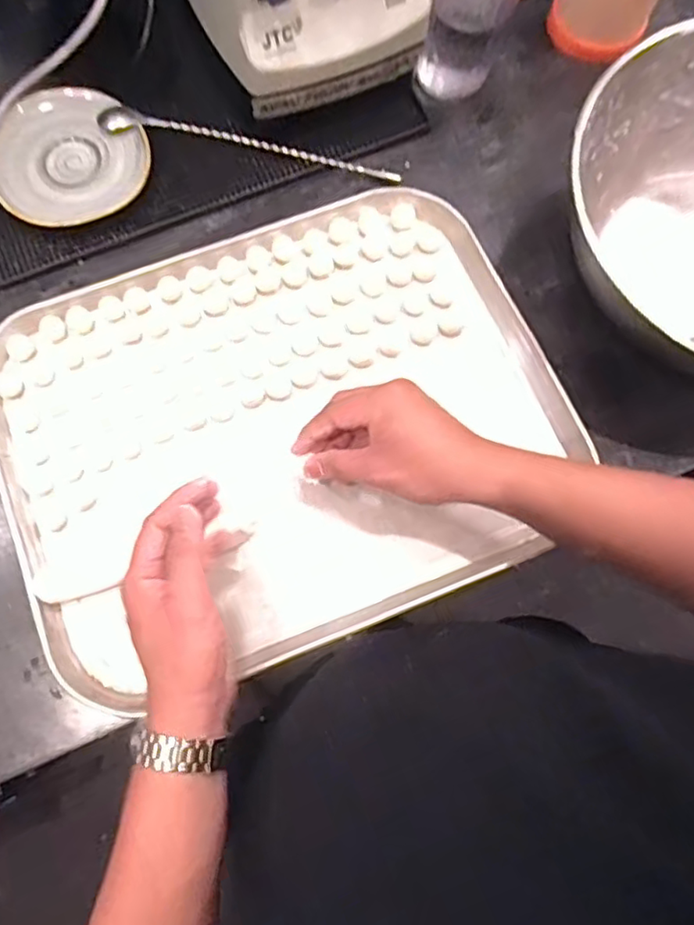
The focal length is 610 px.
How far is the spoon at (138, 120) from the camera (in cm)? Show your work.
Edge pixels: (97, 118), (397, 173)
True size across the view ≈ 29.3 cm
Apparent size = √((397 − 97)² + (173 − 118)²) = 305 px
Distance from the camera = focal length × true size ÷ apparent size = 610 × 29.3 ÷ 305 = 58.6 cm
